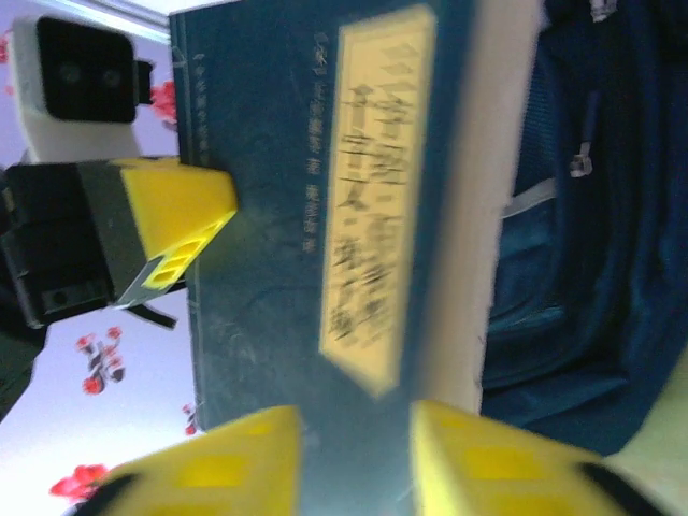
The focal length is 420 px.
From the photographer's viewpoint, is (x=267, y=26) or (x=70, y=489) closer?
(x=267, y=26)

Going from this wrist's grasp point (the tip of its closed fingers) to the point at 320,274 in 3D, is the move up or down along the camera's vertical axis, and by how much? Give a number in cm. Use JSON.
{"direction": "up", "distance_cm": 3.2}

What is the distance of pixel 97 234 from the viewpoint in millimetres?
170

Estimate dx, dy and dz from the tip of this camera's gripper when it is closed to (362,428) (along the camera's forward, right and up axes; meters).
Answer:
(0.029, 0.003, -0.013)

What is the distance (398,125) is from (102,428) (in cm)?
80.5

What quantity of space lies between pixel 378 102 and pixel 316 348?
77 mm

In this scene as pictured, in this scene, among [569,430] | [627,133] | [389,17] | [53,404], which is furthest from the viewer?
[53,404]

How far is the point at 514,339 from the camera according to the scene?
0.214 meters

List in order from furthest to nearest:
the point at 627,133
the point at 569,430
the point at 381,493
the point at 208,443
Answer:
the point at 569,430, the point at 627,133, the point at 381,493, the point at 208,443

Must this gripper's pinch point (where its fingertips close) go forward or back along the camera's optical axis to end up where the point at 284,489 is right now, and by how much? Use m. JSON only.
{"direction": "back", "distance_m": 0.020}

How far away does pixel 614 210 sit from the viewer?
0.178 m

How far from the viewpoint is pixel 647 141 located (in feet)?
0.569

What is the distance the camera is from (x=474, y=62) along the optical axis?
91 mm

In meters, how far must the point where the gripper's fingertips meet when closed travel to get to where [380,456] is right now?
0.037

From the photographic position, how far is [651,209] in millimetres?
170

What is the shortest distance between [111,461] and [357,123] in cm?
82.5

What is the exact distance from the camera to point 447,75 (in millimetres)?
93

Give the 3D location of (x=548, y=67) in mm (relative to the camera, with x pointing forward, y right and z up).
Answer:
(203, 99, 94)

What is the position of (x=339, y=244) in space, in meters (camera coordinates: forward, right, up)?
(0.123, -0.002, 0.004)

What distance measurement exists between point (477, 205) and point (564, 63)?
15.1 cm

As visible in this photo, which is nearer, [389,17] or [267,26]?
[389,17]

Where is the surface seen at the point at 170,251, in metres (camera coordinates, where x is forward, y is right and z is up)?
(0.153, -0.065, 0.003)

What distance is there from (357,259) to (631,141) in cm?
14.2

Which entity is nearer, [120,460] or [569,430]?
[569,430]

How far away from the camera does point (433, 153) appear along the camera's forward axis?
9.9 cm

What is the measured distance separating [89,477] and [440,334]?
2.722 ft

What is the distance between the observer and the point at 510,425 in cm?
20.6
